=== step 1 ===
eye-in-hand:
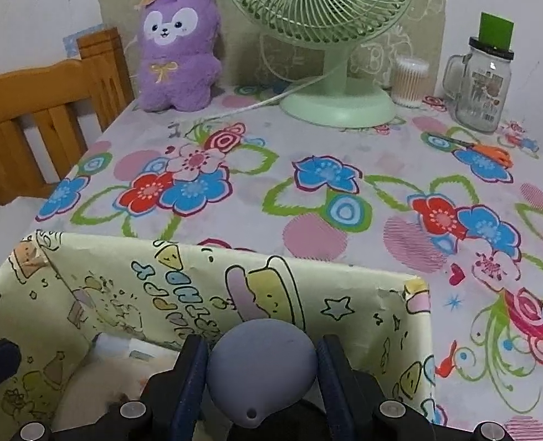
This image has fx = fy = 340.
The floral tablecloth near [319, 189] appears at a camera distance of 32.5 centimeters.
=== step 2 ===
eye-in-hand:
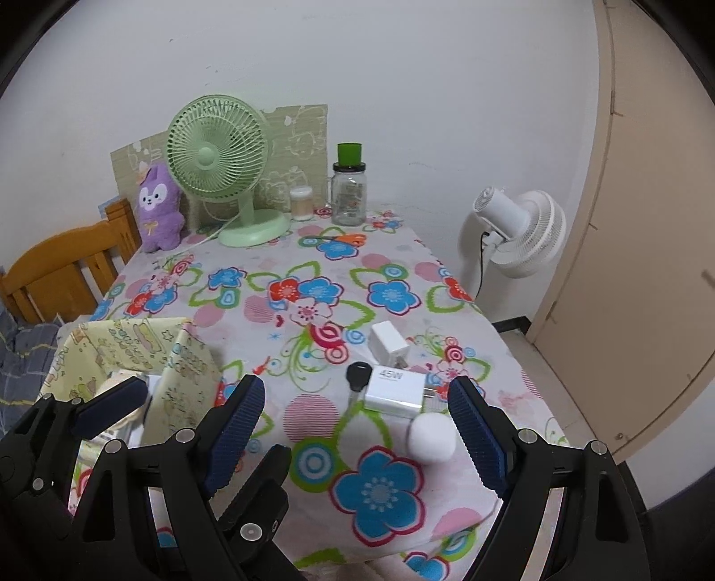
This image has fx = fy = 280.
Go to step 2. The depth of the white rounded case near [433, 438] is 22.9 centimeters.
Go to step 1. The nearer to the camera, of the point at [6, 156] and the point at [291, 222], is the point at [291, 222].
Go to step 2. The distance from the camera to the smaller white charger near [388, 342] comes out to 29.1 centimeters.
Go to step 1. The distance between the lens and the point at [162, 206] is 31.6 centimeters.
